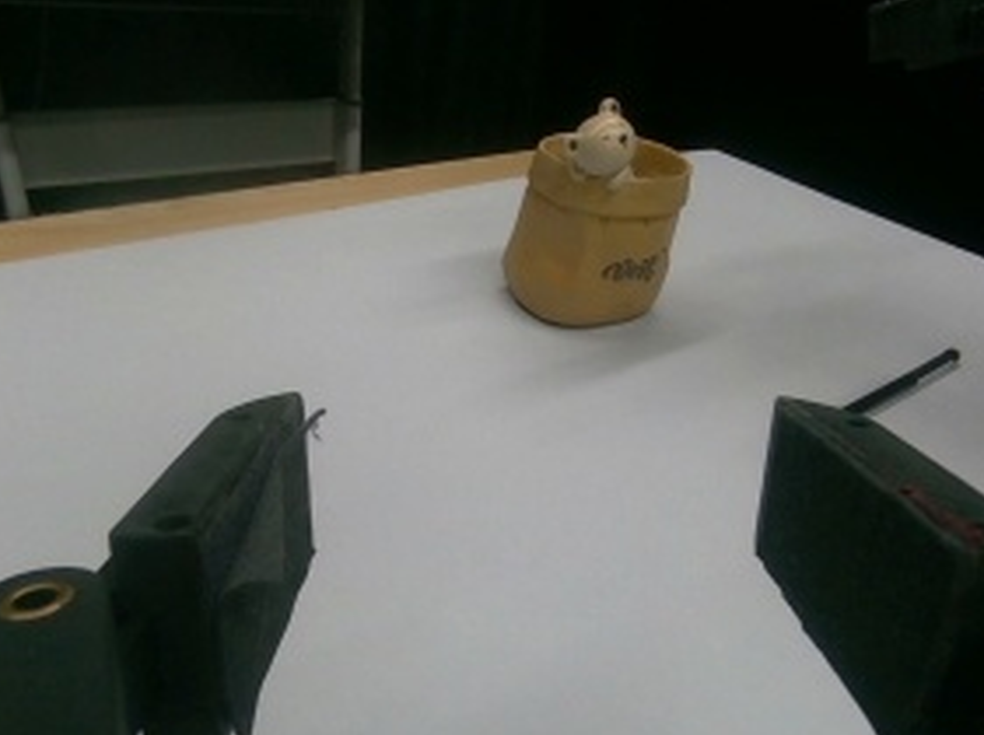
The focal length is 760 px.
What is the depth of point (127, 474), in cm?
26.2
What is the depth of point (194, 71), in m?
1.584
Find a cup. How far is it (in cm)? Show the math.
Pixel: (597, 239)
Opposite edges: (567, 325), (626, 124)
Size in the image = sqrt((626 - 567)**2 + (325 - 124)**2) = 209 px
Real size ~ 9.7 cm
Depth = focal length * real size / size in the image = 760 * 9.7 / 209 = 35.3 cm
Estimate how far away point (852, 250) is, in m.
0.531
